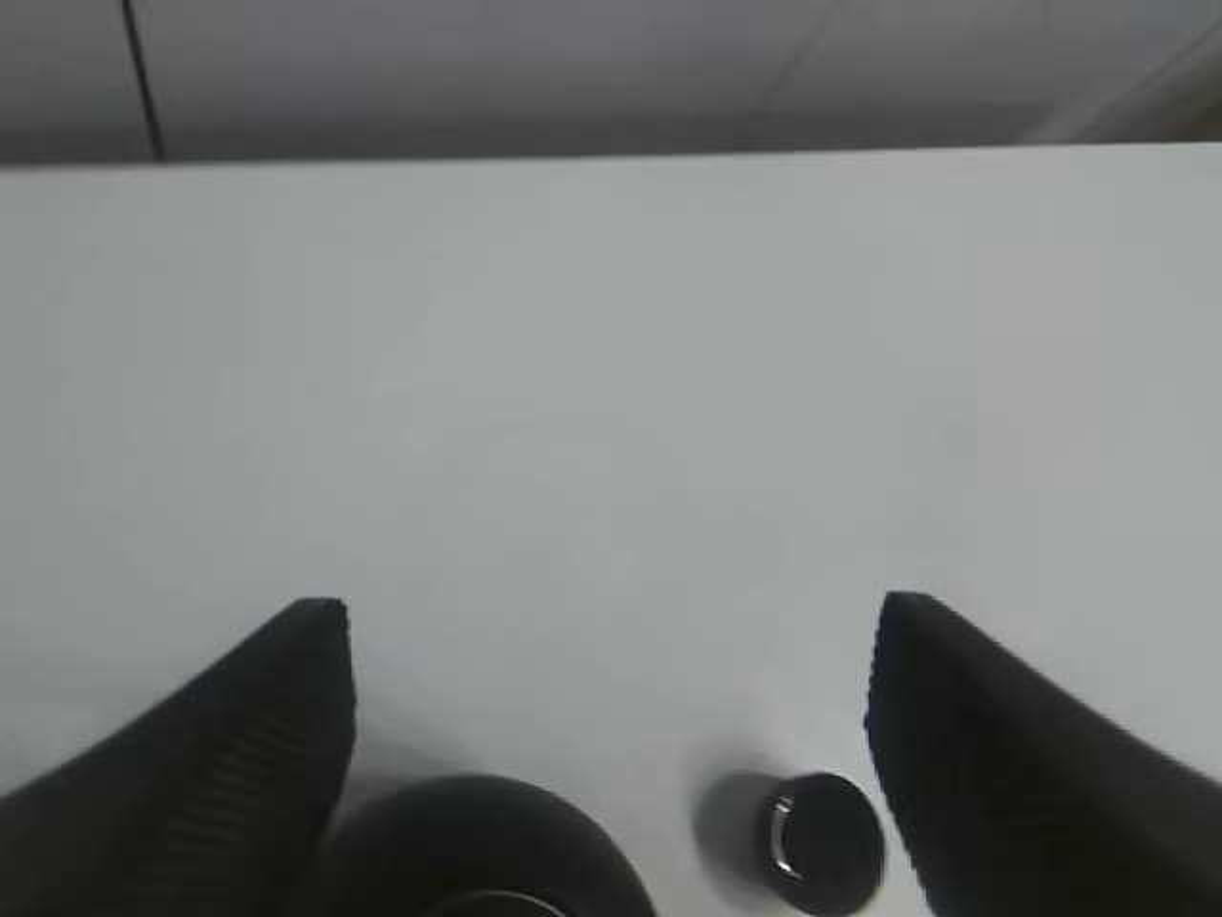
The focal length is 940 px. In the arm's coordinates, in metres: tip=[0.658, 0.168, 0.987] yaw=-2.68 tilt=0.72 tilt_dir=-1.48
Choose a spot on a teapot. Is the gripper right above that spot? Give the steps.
Teapot: at (480, 849)
Going straight down, the gripper lands at: (376, 691)
Offset right in the picture ≈ 0.025 m
Offset up in the picture ≈ -0.046 m
Picture right, in the arm's axes = (cos(yaw), sin(yaw)) = (cos(-2.68), sin(-2.68)) = (-0.895, -0.445)
Picture up, in the arm's axes = (-sin(yaw), cos(yaw)) = (0.445, -0.895)
Move = offset right × picture right + offset up × picture up = 0.025 × (-0.895, -0.445) + (-0.046) × (0.445, -0.895) = (-0.043, 0.030) m
Goal = tip + move = (0.658, 0.168) + (-0.043, 0.030) = (0.615, 0.198) m
Distance to move = √((-0.043)² + 0.030²) = 0.052 m
Lined up (within 0.02 m)? 0.052 ≥ 0.02, so no
